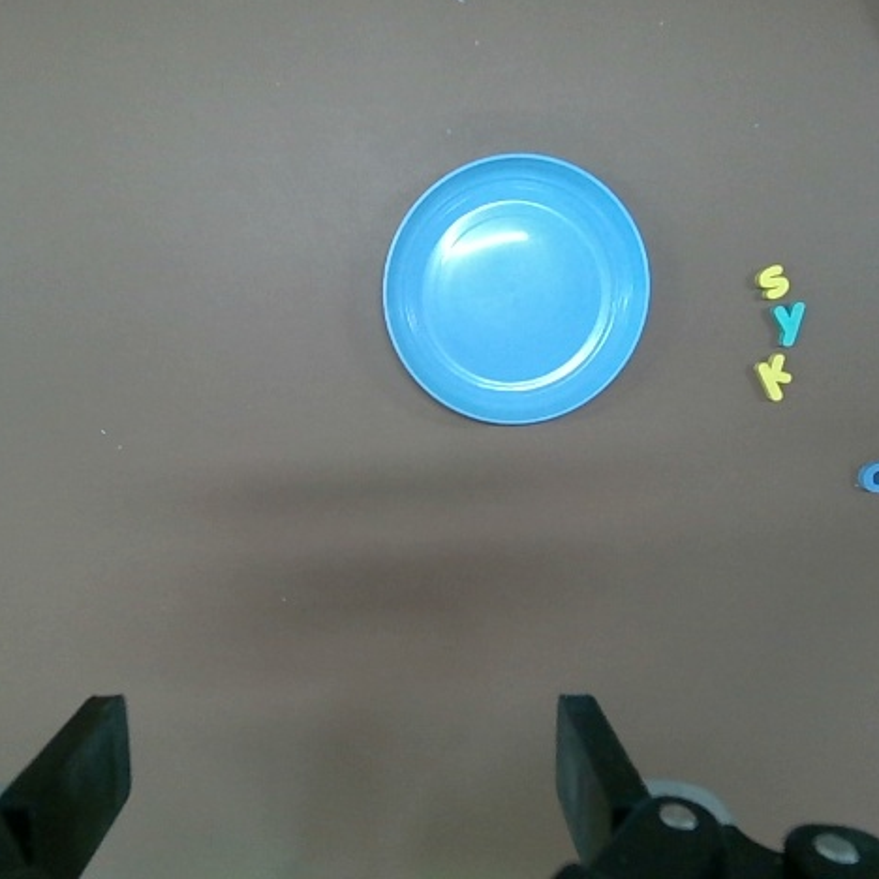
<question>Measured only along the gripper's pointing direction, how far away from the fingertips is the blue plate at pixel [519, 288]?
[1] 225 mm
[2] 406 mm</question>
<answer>[2] 406 mm</answer>
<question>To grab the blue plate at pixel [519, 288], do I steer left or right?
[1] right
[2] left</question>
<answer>[1] right</answer>
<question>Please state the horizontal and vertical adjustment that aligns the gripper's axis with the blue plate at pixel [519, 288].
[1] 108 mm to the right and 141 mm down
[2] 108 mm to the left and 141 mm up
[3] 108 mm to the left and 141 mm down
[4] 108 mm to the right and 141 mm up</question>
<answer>[4] 108 mm to the right and 141 mm up</answer>
